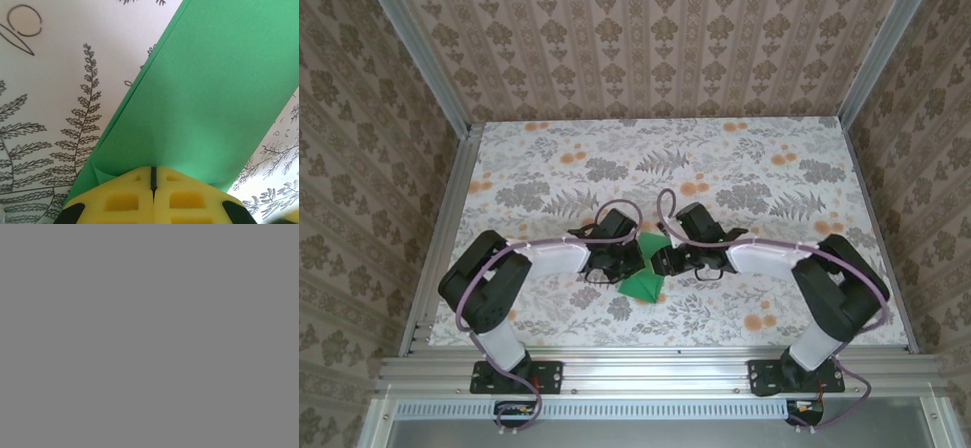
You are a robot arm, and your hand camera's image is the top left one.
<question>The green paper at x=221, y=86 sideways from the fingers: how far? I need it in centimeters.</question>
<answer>2.9 centimeters right</answer>
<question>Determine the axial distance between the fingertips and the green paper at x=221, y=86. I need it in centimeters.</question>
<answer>1.9 centimeters</answer>
